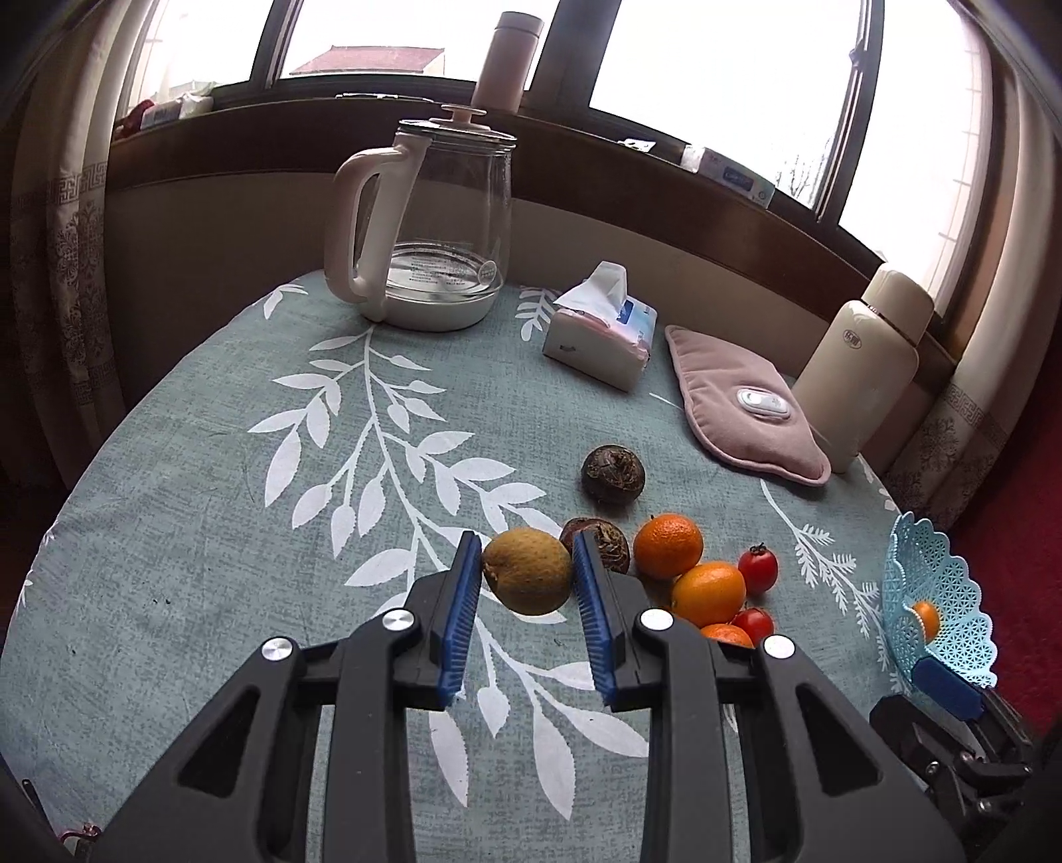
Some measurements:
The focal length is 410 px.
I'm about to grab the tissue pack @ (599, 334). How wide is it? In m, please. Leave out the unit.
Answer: 0.095
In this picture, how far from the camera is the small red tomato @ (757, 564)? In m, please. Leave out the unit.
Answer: 0.219
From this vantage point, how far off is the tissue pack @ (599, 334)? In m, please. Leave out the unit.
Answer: 0.346
